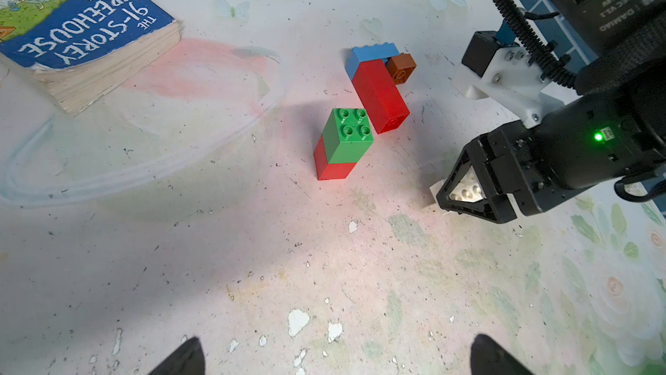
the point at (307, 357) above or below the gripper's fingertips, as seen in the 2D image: Below
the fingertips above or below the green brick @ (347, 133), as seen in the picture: Below
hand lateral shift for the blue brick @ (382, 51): Right 5.7 centimetres
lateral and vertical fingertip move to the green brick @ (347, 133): Right 0.8 centimetres, then up 2.0 centimetres
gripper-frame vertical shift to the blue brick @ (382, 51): Up 7.4 centimetres
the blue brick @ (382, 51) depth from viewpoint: 34.2 centimetres
